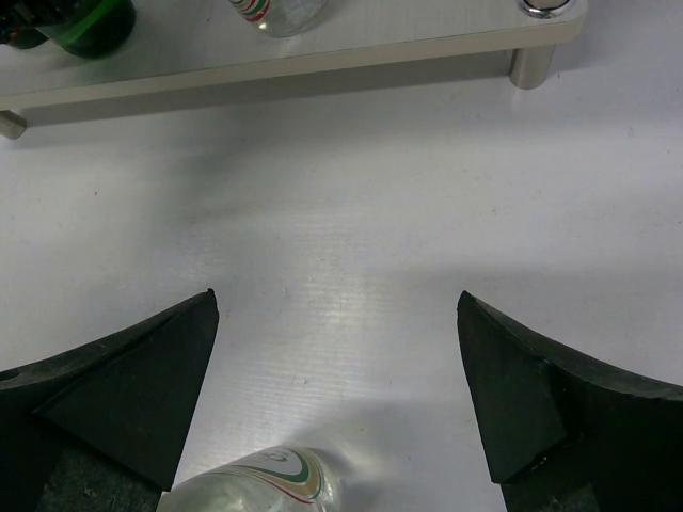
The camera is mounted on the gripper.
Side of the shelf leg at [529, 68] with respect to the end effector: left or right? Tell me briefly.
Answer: From what I can see, right.
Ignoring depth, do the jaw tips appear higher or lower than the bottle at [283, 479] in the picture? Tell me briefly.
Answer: In the picture, the jaw tips appear higher than the bottle at [283, 479].
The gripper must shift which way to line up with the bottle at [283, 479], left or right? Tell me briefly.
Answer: The bottle at [283, 479]? left.
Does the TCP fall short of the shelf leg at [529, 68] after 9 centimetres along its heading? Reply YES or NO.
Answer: YES
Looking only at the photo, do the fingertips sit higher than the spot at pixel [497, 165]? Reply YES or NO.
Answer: NO.
